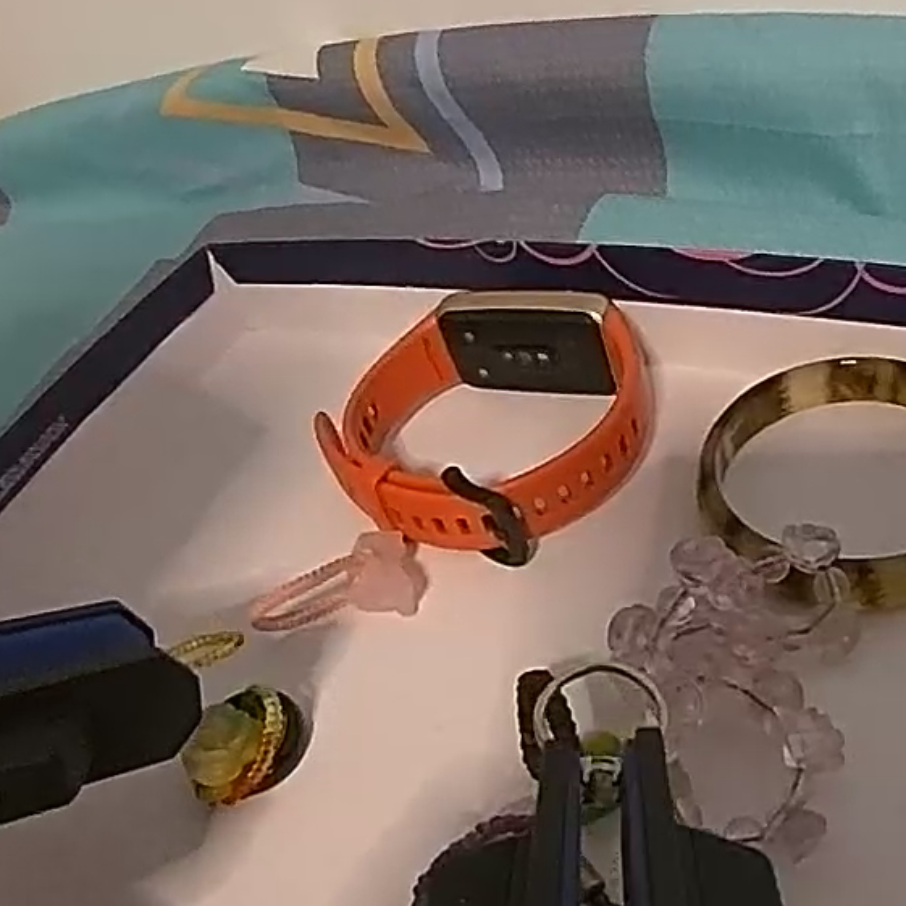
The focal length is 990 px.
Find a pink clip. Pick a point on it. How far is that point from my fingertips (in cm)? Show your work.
Where the fingertips would meet: pixel (599, 797), depth ≈ 12.9 cm
Pink clip: pixel (375, 577), depth ≈ 19.0 cm
Forward = object depth - fingertip depth = 19.0 - 12.9 = 6.1 cm
Right of the fingertips ≈ -4.3 cm
Down from the fingertips ≈ -2.6 cm
Straight-line distance = √(forward² + right² + down²) = √(6.1² + (-4.3)² + (-2.6)²) = 7.9 cm
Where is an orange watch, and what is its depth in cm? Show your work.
Pixel: (483, 336)
Edges: (378, 524), (622, 317)
Size in pixels = √((622 - 378)² + (524 - 317)²) = 320 px
True size ≈ 6.6 cm
Distance = focal length · true size / size in pixels = 990 · 6.6 / 320 = 20.4 cm
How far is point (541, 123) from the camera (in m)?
0.315
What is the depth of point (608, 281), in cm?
21.8
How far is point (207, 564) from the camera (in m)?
0.213
